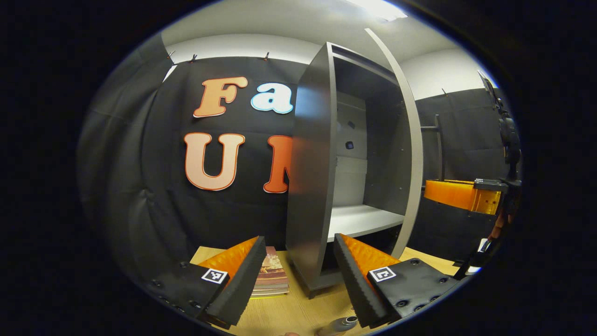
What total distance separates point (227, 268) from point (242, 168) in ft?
2.065

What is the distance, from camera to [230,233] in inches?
25.53

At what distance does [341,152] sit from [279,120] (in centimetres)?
35.6

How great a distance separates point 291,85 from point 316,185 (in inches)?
29.08

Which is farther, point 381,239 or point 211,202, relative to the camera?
point 211,202

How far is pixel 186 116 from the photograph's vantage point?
0.570 meters

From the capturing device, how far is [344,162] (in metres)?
0.633

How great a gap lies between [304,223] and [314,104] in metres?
0.384

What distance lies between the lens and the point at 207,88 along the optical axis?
0.597 meters

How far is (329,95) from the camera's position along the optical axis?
0.975ft

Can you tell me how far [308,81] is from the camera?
45.0 centimetres

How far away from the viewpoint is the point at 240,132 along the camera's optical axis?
0.663 meters

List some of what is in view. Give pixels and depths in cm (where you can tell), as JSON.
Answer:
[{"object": "grey cabinet", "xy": [310, 186], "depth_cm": 37.9}, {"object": "table", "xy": [298, 312]}, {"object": "white shelf", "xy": [361, 220], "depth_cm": 42.9}]

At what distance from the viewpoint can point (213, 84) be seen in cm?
60.8

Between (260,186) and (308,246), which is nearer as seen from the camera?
(308,246)

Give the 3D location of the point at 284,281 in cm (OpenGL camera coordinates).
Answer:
(-5.2, -38.0, -33.7)

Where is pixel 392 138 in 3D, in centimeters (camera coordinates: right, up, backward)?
(37.7, 15.2, -52.6)

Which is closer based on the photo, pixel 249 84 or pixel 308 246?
pixel 308 246
